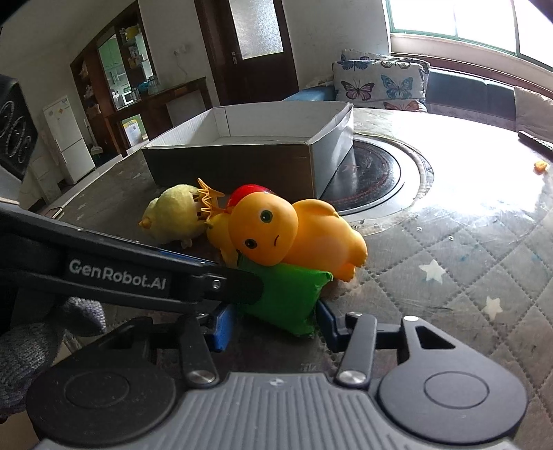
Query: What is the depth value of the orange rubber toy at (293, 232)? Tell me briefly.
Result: Roughly 144 millimetres.
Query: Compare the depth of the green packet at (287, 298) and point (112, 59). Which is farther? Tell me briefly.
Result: Point (112, 59) is the more distant one.
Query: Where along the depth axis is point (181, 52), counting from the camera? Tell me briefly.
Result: It's roughly 2018 millimetres from the lens.
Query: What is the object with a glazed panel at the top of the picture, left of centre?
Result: It is a dark brown door.
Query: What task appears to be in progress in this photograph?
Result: A gripper appears to be picking up or handling small, colourful objects on a table.
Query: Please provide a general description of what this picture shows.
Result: The picture shows black gripper equipment close to a cluster of orange, yellow and green objects on a covered table, with an open box behind them and a room with a door and cushioned seating in the background.
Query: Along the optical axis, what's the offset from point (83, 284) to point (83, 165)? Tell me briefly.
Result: 3086 millimetres behind.
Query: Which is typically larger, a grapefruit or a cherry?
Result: A grapefruit.
